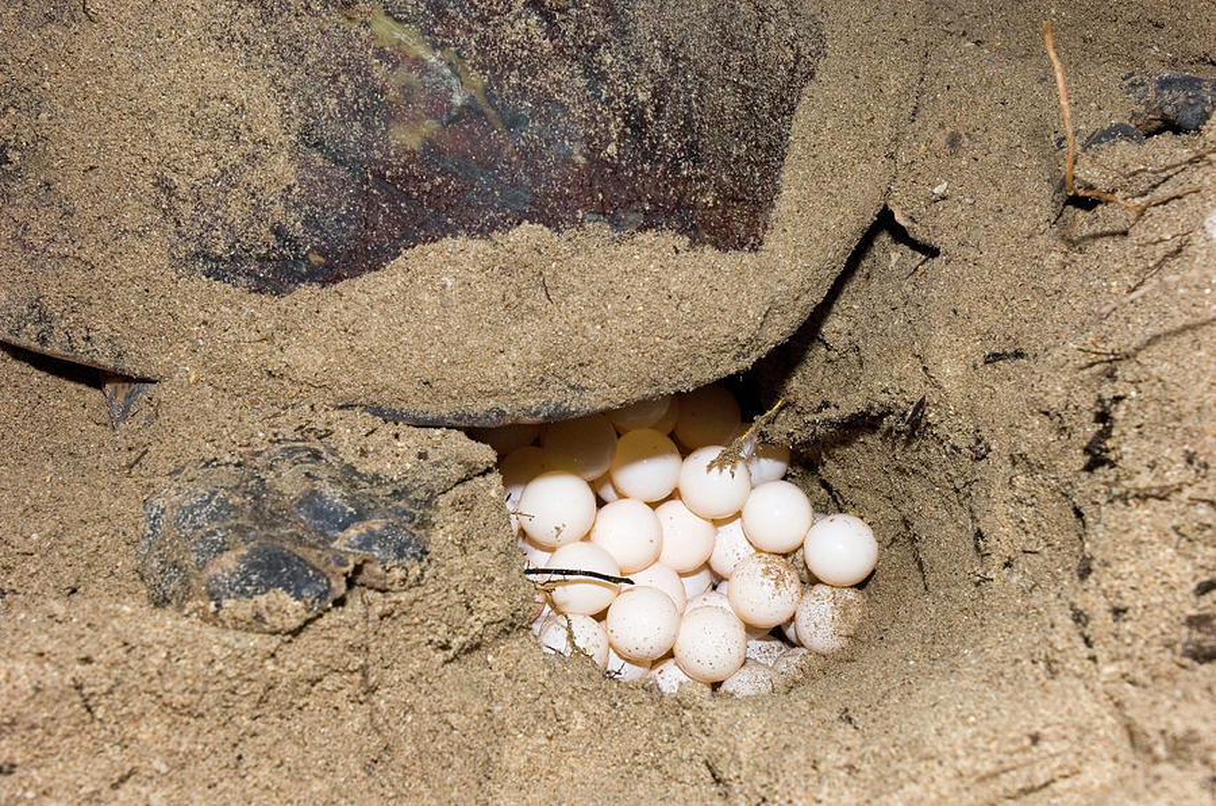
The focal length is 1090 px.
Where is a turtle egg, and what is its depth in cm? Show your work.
Pixel: (555, 509)
Endpoints: (523, 527), (591, 490)
Apparent size = √((591 - 523)² + (527 - 490)²) = 77 px
Actual size ≈ 4.7 cm
Depth = focal length · actual size / apparent size = 1090 · 4.7 / 77 = 66.5 cm
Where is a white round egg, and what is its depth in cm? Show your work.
Pixel: (765, 590)
Endpoints: (762, 627), (768, 554)
Apparent size = √((768 - 762)² + (627 - 554)²) = 73 px
Actual size ≈ 4.5 cm
Depth = focal length · actual size / apparent size = 1090 · 4.5 / 73 = 67.2 cm
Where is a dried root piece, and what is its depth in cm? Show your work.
Pixel: (1073, 146)
Endpoints: (1043, 20), (1146, 209)
Apparent size = √((1146 - 1043)² + (209 - 20)²) = 215 px
Actual size ≈ 11.4 cm
Depth = focal length · actual size / apparent size = 1090 · 11.4 / 215 = 57.8 cm
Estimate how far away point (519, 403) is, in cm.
56.7
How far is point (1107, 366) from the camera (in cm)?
54.2
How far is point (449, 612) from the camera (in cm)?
55.2
